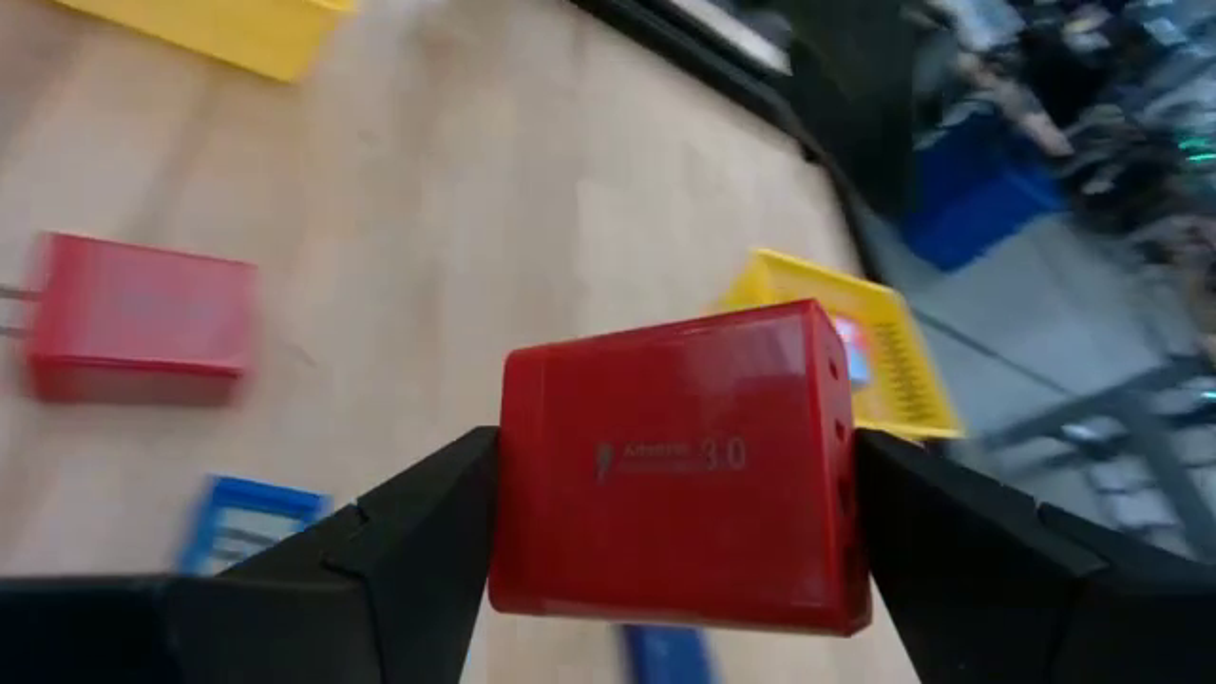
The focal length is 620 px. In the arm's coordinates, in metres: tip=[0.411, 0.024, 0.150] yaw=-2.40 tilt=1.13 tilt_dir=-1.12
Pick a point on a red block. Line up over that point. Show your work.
Red block: at (669, 472)
Going straight down, the gripper lands at: (671, 449)
Error right in the image ≈ -0.009 m
Error up in the image ≈ -0.012 m
Image right, in the arm's axes = (cos(yaw), sin(yaw)) = (cos(-2.40), sin(-2.40)) = (-0.737, -0.675)
Image up, in the arm's axes = (-sin(yaw), cos(yaw)) = (0.675, -0.737)
Move = error right × image right + error up × image up = -0.009 × (-0.737, -0.675) + (-0.012) × (0.675, -0.737) = (-0.001, 0.015) m
Goal = tip + move = (0.411, 0.024) + (-0.001, 0.015) = (0.410, 0.039) m
Distance to move = √((-0.001)² + 0.015²) = 0.015 m
Lined up before the move (within 0.02 m)? 0.015 < 0.02, so yes
